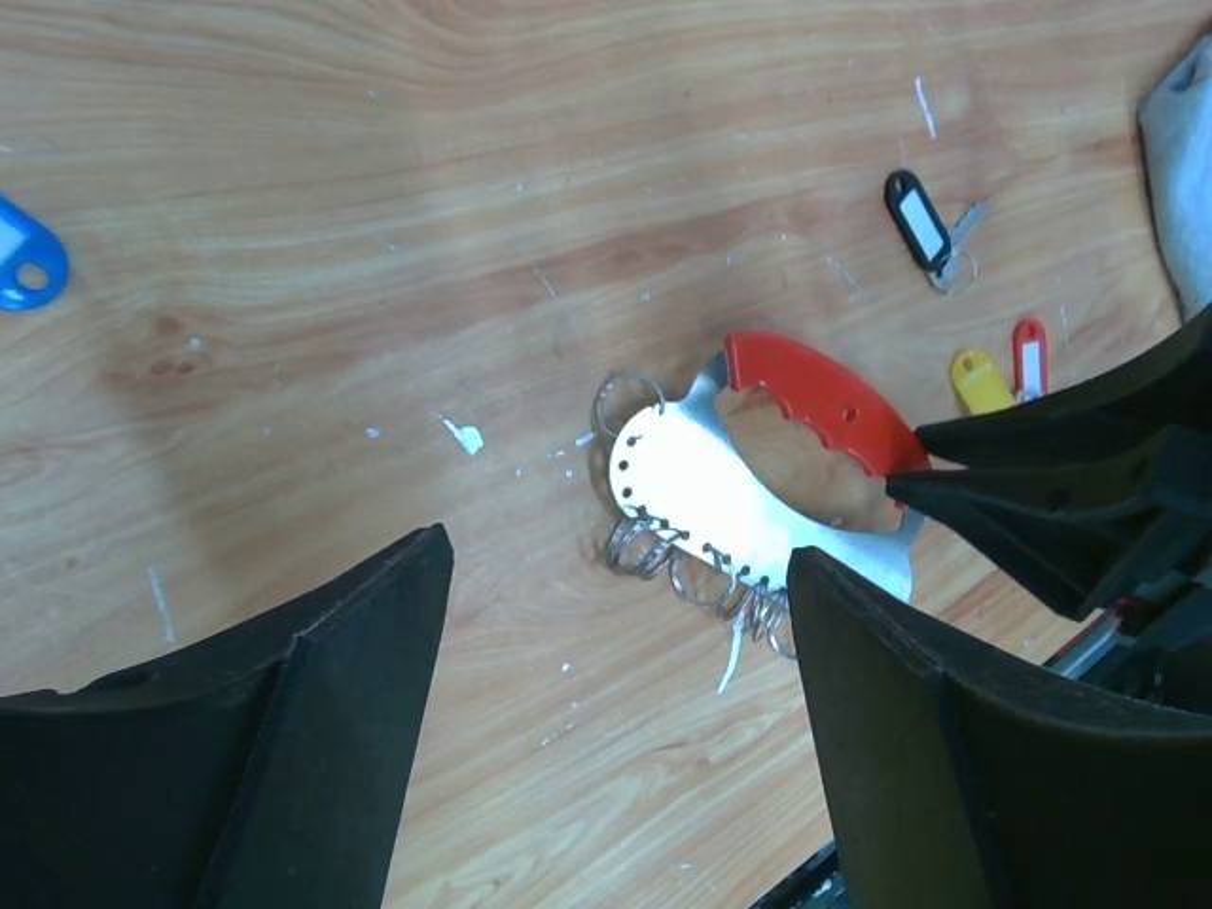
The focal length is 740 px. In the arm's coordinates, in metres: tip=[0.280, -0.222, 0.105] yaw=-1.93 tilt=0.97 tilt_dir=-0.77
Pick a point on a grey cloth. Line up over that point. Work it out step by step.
Grey cloth: pixel (1176, 114)
Spot straight below the gripper: (466, 512)
Error right in the picture ≈ 0.384 m
Error up in the picture ≈ 0.207 m
Picture right, in the arm's axes = (cos(yaw), sin(yaw)) = (cos(-1.93), sin(-1.93)) = (-0.352, -0.936)
Picture up, in the arm's axes = (-sin(yaw), cos(yaw)) = (0.936, -0.352)
Move = error right * picture right + error up * picture up = 0.384 * (-0.352, -0.936) + 0.207 * (0.936, -0.352) = (0.059, -0.432) m
Target = tip + move = (0.280, -0.222) + (0.059, -0.432) = (0.339, -0.654) m
Length of the move = sqrt(0.059^2 + (-0.432)^2) = 0.436 m
Already lined up (within 0.02 m)? 0.436 >= 0.02, so no
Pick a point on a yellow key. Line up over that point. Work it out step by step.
Yellow key: pixel (981, 389)
Spot straight below the gripper: (466, 512)
Error right in the picture ≈ 0.246 m
Error up in the picture ≈ 0.052 m
Picture right, in the arm's axes = (cos(yaw), sin(yaw)) = (cos(-1.93), sin(-1.93)) = (-0.352, -0.936)
Picture up, in the arm's axes = (-sin(yaw), cos(yaw)) = (0.936, -0.352)
Move = error right * picture right + error up * picture up = 0.246 * (-0.352, -0.936) + 0.052 * (0.936, -0.352) = (-0.038, -0.249) m
Target = tip + move = (0.280, -0.222) + (-0.038, -0.249) = (0.242, -0.471) m
Length of the move = sqrt((-0.038)^2 + (-0.249)^2) = 0.252 m
Already lined up (within 0.02 m)? 0.252 >= 0.02, so no
